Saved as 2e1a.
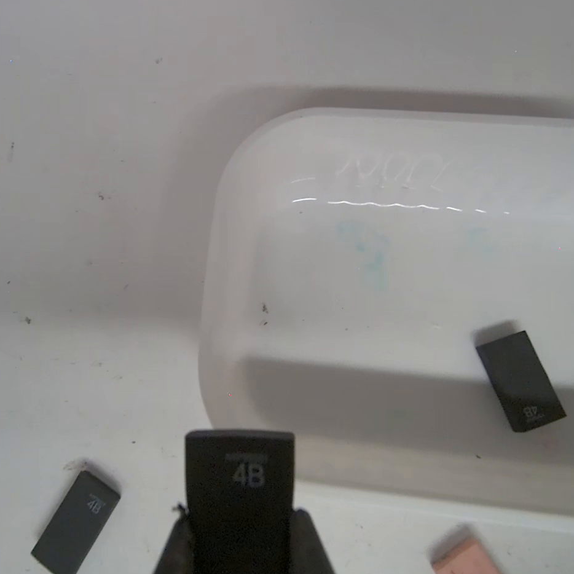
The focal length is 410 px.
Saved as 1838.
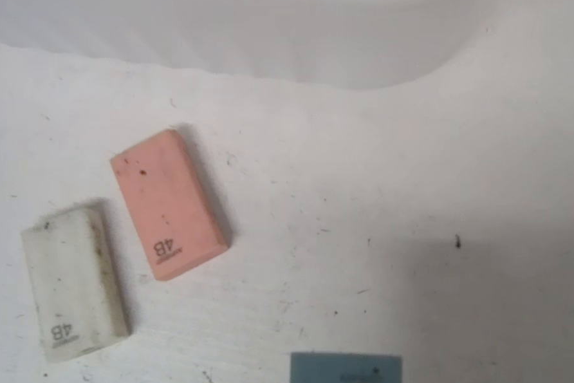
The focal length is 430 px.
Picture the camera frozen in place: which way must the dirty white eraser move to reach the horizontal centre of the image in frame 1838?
Right.
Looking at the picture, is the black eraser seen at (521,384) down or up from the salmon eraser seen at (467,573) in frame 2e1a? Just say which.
Up.
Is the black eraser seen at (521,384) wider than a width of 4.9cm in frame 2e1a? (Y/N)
N.
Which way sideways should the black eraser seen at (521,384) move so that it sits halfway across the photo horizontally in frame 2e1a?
Left.
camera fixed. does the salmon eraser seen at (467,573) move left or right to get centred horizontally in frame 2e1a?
Left.
